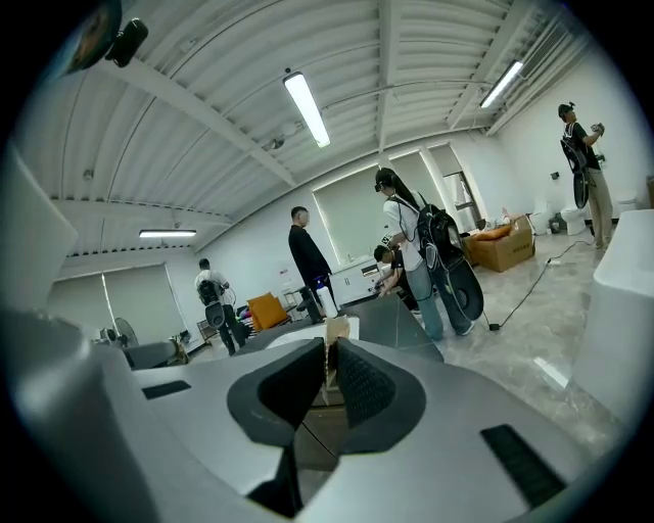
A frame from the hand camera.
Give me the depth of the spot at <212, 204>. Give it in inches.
~101.6 in.
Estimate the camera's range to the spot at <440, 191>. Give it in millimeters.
~2679 mm.
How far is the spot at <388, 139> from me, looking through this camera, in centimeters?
~248.2 cm.
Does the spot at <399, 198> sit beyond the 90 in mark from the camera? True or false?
False.
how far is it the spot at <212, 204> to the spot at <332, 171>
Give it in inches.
~104.2 in.
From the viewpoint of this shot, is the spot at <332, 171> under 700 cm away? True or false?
True.
